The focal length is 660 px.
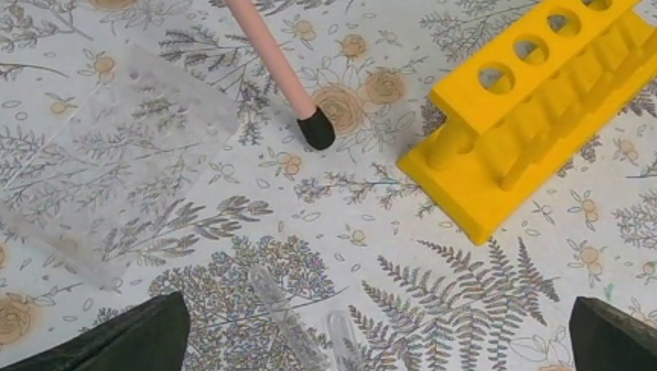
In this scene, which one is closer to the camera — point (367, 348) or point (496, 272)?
point (367, 348)

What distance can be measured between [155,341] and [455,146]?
0.977ft

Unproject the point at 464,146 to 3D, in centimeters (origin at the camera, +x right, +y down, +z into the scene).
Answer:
(9.2, -2.6, 43.3)

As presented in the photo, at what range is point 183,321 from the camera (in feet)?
0.50

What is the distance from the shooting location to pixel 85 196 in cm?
41.4

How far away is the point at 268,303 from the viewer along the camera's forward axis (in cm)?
39.2

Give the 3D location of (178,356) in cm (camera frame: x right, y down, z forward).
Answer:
(-3.3, 3.8, 14.6)

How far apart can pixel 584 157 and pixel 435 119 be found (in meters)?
0.11

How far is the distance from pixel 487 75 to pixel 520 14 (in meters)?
0.07

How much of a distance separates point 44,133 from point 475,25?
310mm

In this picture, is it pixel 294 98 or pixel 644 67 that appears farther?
pixel 644 67

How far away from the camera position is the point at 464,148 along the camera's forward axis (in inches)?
17.03

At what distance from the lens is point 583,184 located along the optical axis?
0.45 m

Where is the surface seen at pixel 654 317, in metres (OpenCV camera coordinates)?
(0.215, 0.086, 0.407)

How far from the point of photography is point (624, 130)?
467 mm

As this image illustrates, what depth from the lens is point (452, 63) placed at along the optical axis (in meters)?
0.48

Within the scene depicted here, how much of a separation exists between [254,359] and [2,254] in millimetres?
160

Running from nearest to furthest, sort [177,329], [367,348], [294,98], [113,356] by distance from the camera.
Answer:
1. [113,356]
2. [177,329]
3. [367,348]
4. [294,98]

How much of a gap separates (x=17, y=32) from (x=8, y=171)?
0.336ft

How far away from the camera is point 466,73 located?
36.5 centimetres

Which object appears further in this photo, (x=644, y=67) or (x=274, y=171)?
(x=644, y=67)

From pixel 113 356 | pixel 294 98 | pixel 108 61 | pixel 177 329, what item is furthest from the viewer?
pixel 108 61

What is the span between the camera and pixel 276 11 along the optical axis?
0.49 m
